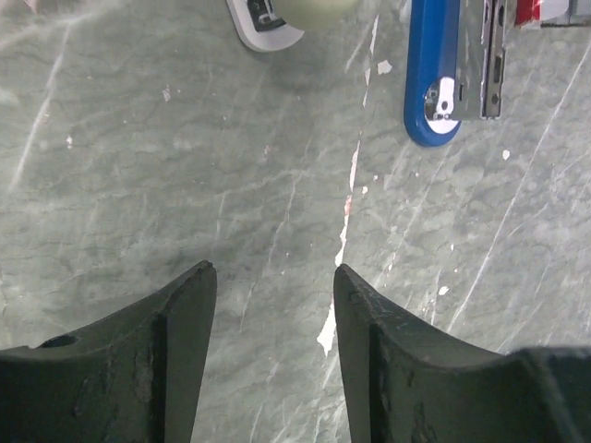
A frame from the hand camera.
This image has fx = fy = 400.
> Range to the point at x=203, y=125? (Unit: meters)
0.160 meters
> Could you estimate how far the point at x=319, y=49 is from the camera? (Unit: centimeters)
17.6 centimeters
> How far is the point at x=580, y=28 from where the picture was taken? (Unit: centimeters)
26.1 centimeters
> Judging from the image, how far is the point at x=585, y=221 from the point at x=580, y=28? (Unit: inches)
5.8 inches
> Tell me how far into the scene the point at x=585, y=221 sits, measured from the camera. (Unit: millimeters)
320 millimeters
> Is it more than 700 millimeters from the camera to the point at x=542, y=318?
No
